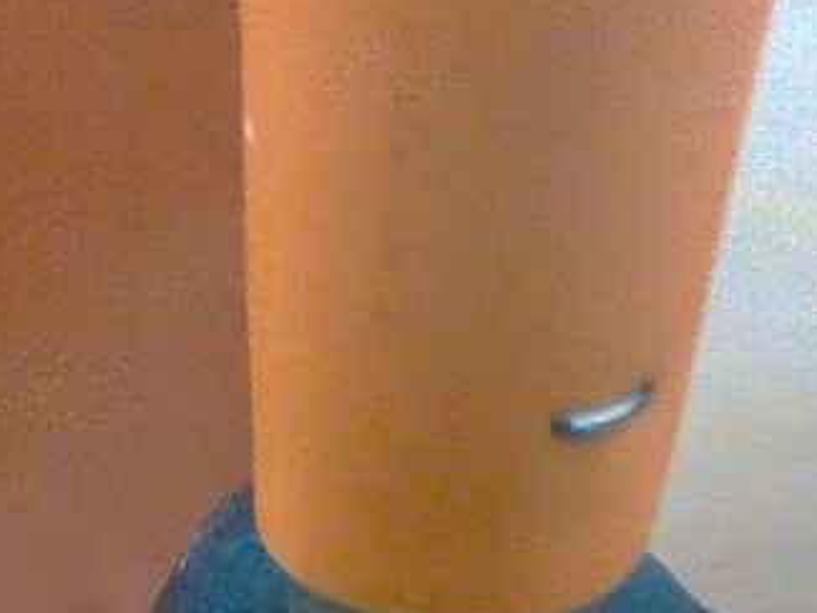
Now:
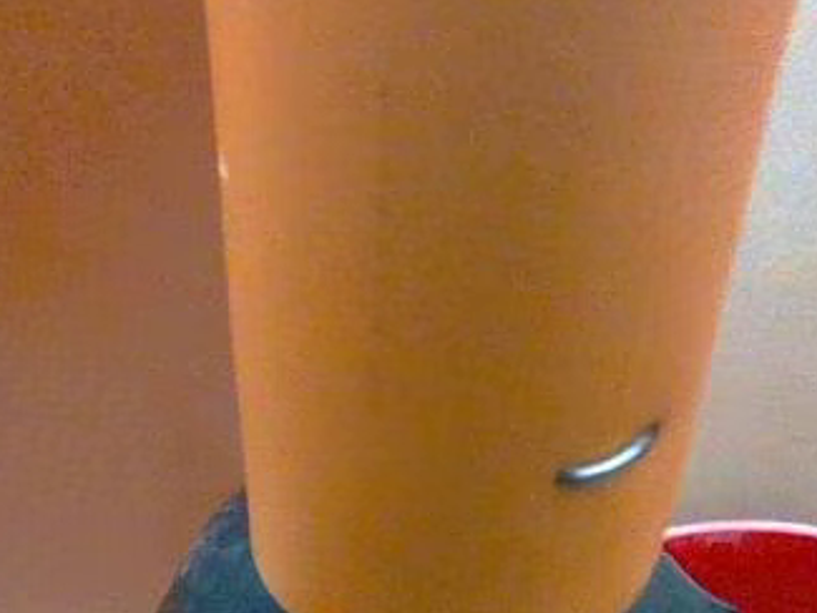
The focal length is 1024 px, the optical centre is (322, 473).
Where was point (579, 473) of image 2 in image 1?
moved
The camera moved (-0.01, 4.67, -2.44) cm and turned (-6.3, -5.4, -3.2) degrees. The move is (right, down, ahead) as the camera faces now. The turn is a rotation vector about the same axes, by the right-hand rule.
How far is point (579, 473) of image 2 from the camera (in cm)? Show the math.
Same point in image 1: it moved, so can't triangulate
Estimated depth ≈ 5.8 cm
